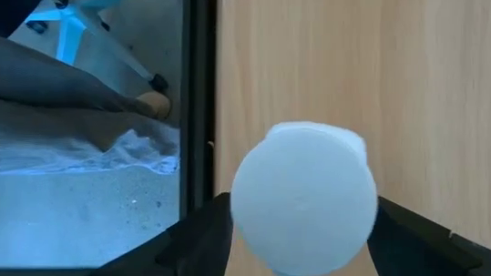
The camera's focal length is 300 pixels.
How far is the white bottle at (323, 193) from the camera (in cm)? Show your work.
True span ≈ 3.6 cm
Endpoints: (232, 216), (374, 181)
Apparent span = √((374 − 232)² + (216 − 181)²) = 146 px
Distance = focal length × true span / apparent span = 300 × 3.6 / 146 = 7.4 cm
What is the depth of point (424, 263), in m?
0.070
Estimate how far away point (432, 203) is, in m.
0.144
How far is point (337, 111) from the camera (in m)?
0.155
